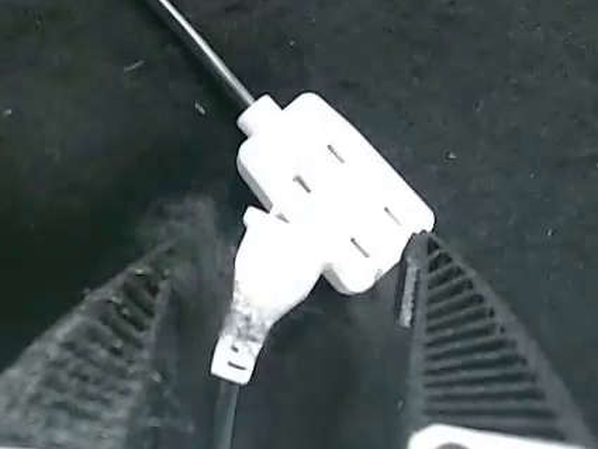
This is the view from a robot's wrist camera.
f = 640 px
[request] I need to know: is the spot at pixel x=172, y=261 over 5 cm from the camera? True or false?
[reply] true
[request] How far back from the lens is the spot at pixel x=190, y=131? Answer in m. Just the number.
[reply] 0.175
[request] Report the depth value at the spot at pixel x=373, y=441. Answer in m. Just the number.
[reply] 0.175
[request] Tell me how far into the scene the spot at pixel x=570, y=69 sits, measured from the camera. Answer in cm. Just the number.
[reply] 19.4
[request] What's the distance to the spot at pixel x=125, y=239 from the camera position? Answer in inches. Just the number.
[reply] 6.7
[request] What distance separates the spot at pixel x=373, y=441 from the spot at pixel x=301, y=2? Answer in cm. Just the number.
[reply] 12.3
